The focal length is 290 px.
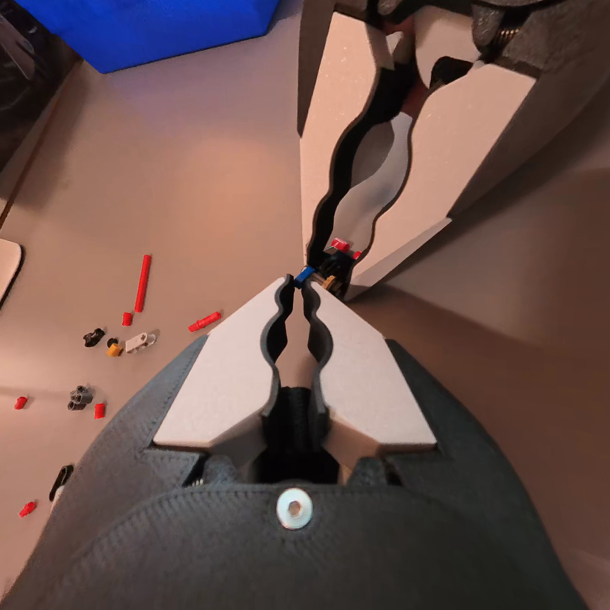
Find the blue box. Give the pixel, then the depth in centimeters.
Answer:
(141,14), 26.9 centimeters

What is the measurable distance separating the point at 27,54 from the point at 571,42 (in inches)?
23.55

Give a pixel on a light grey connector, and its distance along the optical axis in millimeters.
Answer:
(141, 342), 193 millimeters

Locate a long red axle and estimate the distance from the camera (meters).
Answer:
(142, 283), 0.216 meters

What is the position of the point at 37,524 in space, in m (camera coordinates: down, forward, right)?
(0.152, 0.189, -0.185)

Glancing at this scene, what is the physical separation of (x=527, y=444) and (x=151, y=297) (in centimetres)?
23.6

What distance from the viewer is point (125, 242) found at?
0.247 meters

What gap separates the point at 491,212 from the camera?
144 mm

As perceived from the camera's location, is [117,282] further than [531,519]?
Yes

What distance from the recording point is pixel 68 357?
23.0 cm

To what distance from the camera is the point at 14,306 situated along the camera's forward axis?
0.285m

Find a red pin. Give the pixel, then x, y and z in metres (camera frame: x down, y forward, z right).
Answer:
(204,321), at (0.011, 0.182, -0.065)

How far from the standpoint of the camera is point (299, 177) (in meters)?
0.196

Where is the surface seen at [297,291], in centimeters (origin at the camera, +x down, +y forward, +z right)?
(-0.8, 16.9, -0.5)

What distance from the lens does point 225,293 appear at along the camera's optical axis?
0.621 ft

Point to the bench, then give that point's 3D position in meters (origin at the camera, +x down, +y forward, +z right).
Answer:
(196, 176), at (-0.107, 0.237, -0.090)

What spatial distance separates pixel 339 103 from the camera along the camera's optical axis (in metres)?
0.109

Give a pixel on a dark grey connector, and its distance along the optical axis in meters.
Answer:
[80, 397], 0.203 meters

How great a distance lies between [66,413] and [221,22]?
35.1 centimetres

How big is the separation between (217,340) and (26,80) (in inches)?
22.16

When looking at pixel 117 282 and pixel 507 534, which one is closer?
pixel 507 534

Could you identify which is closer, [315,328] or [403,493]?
[403,493]

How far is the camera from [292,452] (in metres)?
0.139
